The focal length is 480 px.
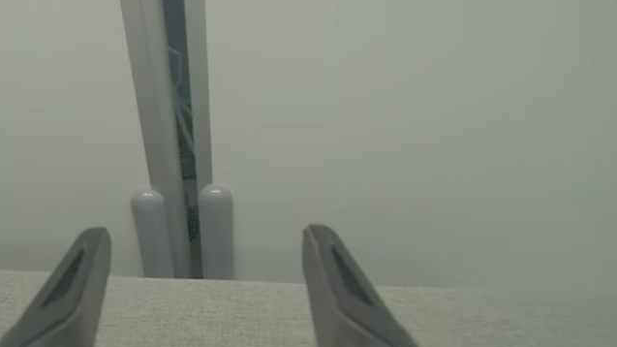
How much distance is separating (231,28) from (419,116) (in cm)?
19.7

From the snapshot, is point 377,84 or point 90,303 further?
point 377,84

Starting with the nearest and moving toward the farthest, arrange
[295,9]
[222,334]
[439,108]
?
[222,334] → [295,9] → [439,108]

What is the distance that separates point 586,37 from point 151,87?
0.379 metres

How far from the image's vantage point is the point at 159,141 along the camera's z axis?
0.481m

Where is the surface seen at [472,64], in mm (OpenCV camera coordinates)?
(139, -95, 465)

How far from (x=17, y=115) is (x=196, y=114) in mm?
187

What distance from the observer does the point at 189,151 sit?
495mm

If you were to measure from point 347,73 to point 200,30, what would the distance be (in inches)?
5.49

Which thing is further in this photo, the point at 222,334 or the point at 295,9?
the point at 295,9

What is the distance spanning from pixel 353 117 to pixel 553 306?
0.864ft

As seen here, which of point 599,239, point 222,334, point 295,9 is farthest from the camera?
point 599,239

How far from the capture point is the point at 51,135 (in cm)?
46.2

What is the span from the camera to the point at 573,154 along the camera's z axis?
523mm

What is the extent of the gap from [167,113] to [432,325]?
0.324 m

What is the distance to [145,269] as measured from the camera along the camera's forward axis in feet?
1.810

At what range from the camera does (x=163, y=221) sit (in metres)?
0.528

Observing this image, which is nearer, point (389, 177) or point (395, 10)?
point (395, 10)

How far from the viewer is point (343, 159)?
514 millimetres

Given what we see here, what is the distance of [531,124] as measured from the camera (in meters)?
0.503

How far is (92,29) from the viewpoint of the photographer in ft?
1.346

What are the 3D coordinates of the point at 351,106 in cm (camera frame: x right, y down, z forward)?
(3.8, -6.4, 48.1)

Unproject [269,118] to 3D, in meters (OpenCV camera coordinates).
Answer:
(-0.040, -0.055, 0.483)
